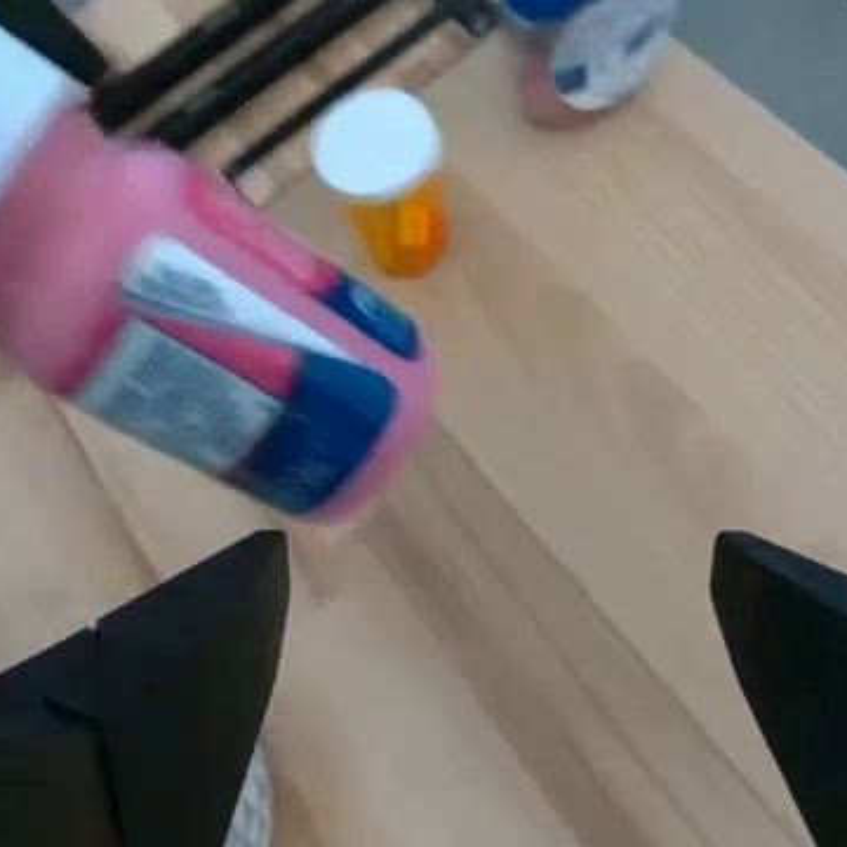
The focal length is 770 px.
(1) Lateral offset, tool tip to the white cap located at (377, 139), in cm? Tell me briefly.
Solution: About 3.2 centimeters left.
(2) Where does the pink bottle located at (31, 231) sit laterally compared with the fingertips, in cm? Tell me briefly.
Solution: Around 6.1 centimeters left.
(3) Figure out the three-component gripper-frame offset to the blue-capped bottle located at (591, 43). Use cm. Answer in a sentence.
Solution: 4.8 centimeters right, 9.1 centimeters up and 23.0 centimeters forward to get there.
